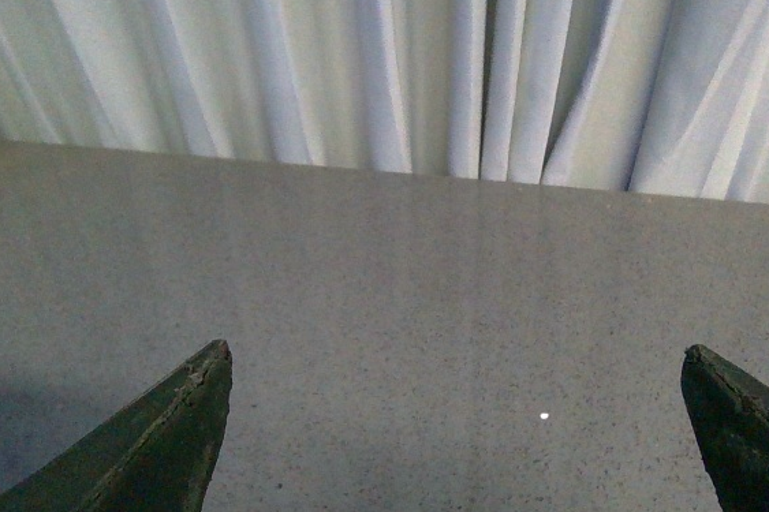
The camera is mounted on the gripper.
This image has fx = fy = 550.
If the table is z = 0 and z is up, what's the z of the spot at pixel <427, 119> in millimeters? 71
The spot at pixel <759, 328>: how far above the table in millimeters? 0
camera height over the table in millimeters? 314
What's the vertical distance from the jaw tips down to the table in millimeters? 240
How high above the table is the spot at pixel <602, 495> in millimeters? 0
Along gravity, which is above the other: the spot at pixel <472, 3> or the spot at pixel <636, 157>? spot at pixel <472, 3>
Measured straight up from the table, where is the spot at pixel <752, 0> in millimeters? 225
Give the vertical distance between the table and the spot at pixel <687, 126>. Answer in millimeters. 101
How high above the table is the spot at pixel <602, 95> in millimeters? 121
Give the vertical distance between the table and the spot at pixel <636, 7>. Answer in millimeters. 212
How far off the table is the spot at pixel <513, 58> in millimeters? 160
